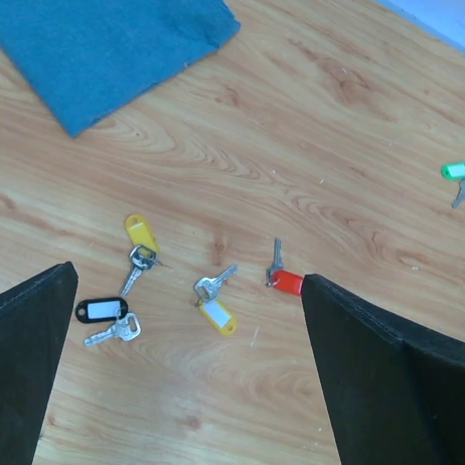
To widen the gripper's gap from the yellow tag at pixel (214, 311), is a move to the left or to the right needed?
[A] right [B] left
B

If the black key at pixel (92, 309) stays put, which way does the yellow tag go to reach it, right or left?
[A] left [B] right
A

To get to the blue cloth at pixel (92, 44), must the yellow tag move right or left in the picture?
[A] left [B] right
A

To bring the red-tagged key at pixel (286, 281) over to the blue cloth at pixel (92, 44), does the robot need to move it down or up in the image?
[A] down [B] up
B

